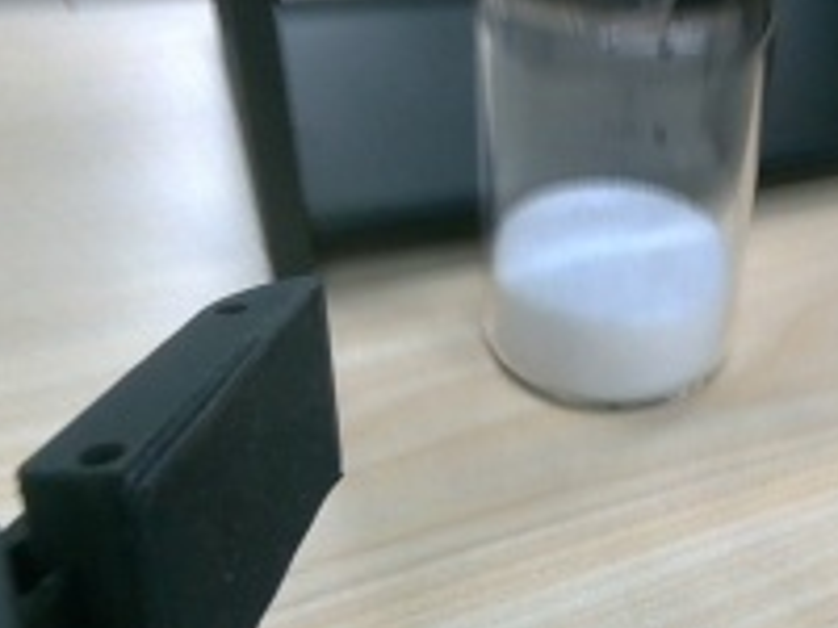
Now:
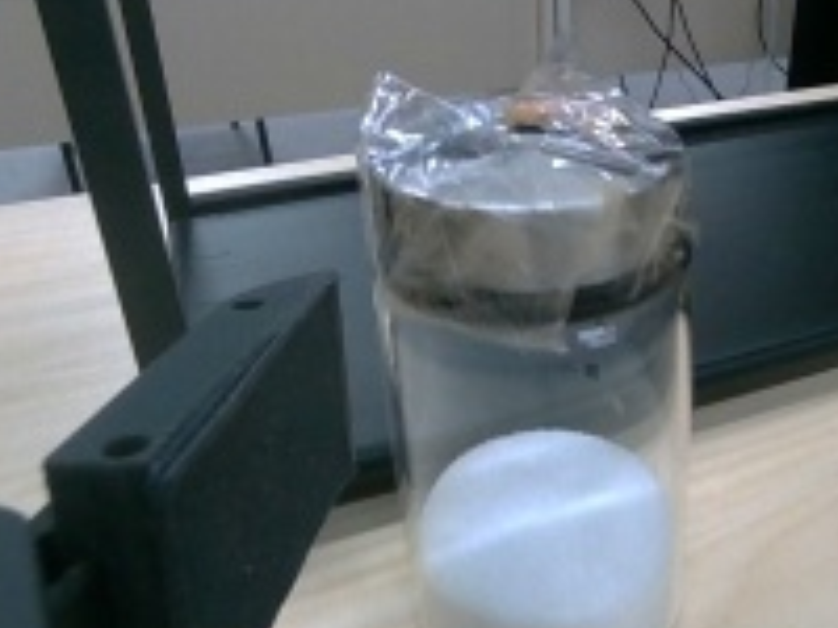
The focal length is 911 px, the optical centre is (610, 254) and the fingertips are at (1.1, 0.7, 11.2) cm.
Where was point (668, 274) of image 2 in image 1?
out of view
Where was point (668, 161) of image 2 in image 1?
out of view
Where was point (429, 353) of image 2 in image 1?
[528, 63]
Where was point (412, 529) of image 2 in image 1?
[489, 249]
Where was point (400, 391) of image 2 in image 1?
[490, 123]
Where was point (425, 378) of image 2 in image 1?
[519, 89]
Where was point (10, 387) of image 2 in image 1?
[77, 157]
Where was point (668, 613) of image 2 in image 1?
[721, 344]
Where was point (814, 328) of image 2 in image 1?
out of view
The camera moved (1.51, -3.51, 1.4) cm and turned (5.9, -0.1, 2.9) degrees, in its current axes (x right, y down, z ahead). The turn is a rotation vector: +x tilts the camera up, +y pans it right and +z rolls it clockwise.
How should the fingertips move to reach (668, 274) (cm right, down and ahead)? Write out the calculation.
In image 1: out of view, so can't triangulate
Depth by eye ~ 14.8 cm
Right of the camera = (x - centre x) * depth / focal length = (668 - 610) * 14.8 / 911 = 0.9 cm
Down from the camera = (y - centre y) * depth / focal length = (274 - 254) * 14.8 / 911 = 0.3 cm
From the fingertips = (right, down, depth) - fingertips = (0.9, 0.3, 14.8) - (1.1, 0.7, 11.2) = (-0.2, -0.4, 3.6) cm
Between the fingers? no
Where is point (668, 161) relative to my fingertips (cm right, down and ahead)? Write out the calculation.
In image 1: out of view, so can't triangulate
Depth by eye ~ 14.6 cm
Right of the camera = (x - centre x) * depth / focal length = (668 - 610) * 14.6 / 911 = 0.9 cm
Down from the camera = (y - centre y) * depth / focal length = (161 - 254) * 14.6 / 911 = -1.5 cm
From the fingertips = (right, down, depth) - fingertips = (0.9, -1.5, 14.6) - (1.1, 0.7, 11.2) = (-0.2, -2.2, 3.4) cm
Between the fingers? no
